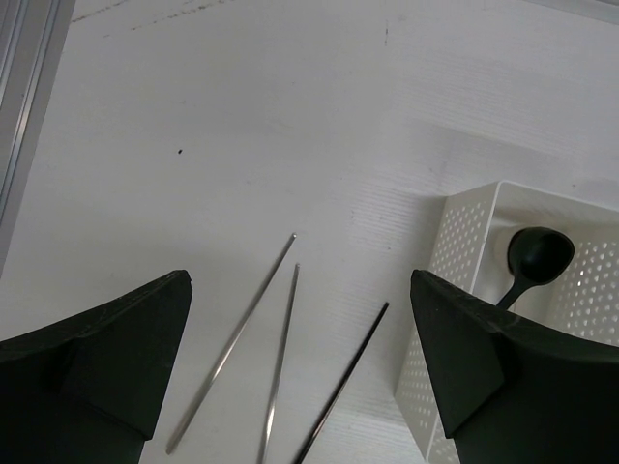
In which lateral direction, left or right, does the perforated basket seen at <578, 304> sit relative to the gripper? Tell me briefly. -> Right, that's it.
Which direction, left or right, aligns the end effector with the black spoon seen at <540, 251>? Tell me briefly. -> I'd say right.
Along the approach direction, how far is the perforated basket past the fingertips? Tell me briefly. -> It's 6.9 centimetres.
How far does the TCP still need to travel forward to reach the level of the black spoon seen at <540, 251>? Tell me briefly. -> Looks like 9.9 centimetres.
